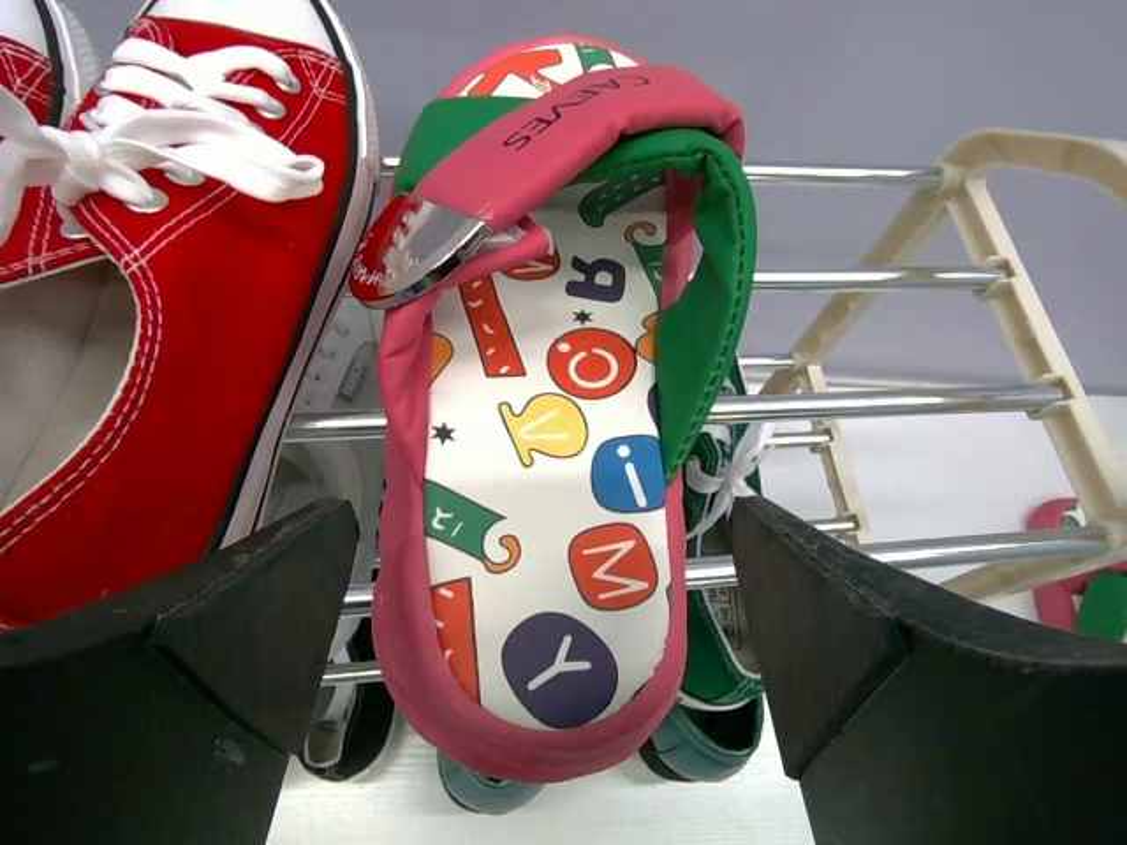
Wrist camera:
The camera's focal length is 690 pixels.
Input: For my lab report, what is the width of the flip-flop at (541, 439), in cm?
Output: Approx. 8.2 cm
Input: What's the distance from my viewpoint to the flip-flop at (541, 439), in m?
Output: Approx. 0.183 m
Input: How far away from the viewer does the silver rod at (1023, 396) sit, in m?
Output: Approx. 0.259 m
